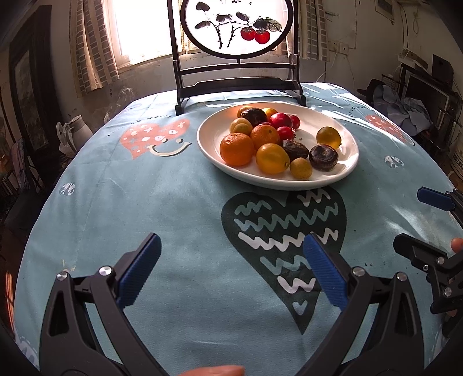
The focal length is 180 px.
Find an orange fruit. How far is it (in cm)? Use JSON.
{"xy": [272, 159], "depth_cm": 20.4}
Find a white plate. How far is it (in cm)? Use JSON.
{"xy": [214, 128], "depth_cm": 30.1}
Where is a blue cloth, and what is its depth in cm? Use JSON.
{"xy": [232, 291], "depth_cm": 13.3}
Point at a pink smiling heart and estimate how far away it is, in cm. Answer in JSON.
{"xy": [139, 136], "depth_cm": 32.8}
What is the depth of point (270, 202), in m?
0.200
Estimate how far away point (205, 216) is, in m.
0.192
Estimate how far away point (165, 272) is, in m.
0.146
